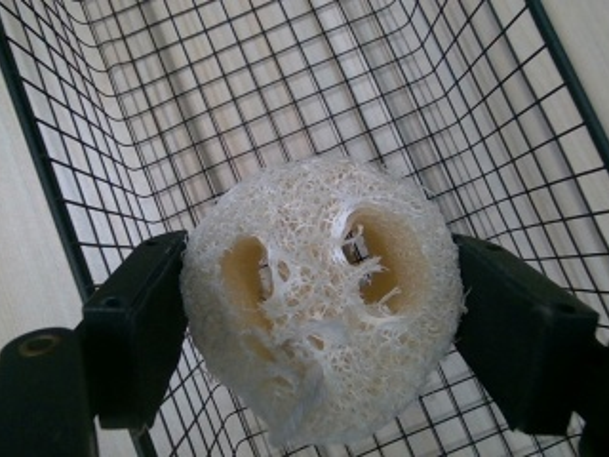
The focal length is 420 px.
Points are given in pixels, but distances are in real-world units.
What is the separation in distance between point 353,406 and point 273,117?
0.476 feet

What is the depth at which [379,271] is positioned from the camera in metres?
0.086

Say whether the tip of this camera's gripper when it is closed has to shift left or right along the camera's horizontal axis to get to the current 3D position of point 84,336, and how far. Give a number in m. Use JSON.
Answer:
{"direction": "left", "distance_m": 0.036}

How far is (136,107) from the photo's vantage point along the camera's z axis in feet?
0.631

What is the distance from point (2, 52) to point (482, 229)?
0.190 metres

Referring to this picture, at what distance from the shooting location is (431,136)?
193 mm

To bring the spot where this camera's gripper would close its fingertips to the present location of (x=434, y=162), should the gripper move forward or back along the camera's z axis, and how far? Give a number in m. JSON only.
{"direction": "forward", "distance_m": 0.079}

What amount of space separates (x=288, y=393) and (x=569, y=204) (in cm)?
17.0

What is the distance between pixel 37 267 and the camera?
18.6cm

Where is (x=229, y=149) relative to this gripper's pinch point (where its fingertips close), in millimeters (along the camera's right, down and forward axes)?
(-36, -43, 79)

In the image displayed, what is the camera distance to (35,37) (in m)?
0.194

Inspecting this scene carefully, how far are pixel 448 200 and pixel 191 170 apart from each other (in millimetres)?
118

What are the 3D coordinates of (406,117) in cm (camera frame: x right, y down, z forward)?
(4.6, -5.1, 19.3)

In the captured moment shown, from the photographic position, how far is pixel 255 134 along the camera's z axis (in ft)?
0.630

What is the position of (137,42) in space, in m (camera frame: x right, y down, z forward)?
(-0.081, -0.090, 0.194)

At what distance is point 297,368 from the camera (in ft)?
0.255

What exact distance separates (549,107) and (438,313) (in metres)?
0.155

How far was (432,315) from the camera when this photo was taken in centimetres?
8.3

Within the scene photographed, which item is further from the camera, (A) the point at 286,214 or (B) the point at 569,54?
(B) the point at 569,54

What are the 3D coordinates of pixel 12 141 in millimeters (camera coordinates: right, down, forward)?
(-142, -42, 190)

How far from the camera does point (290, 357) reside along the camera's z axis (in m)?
0.078

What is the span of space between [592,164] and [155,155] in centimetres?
19.8

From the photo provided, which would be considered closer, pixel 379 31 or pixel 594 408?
pixel 594 408

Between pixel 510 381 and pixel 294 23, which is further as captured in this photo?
pixel 294 23

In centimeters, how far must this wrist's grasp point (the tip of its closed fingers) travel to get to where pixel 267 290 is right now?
3.1
